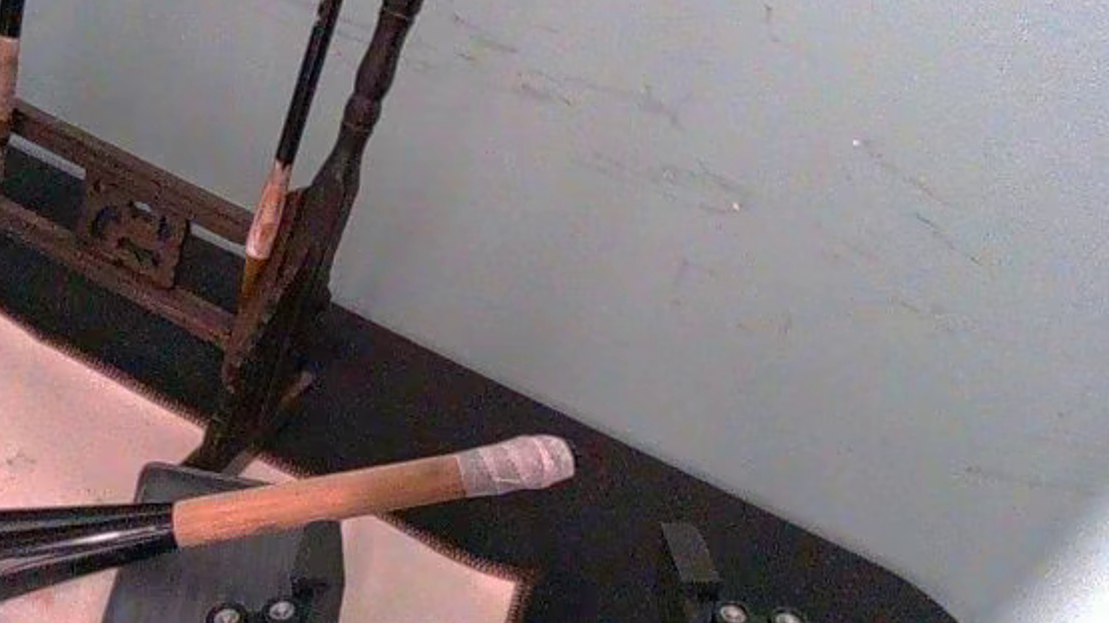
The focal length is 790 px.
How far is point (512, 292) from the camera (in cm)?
46.7
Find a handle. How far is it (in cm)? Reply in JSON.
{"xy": [534, 462], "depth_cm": 23.1}
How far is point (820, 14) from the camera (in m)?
0.37
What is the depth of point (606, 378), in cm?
47.0
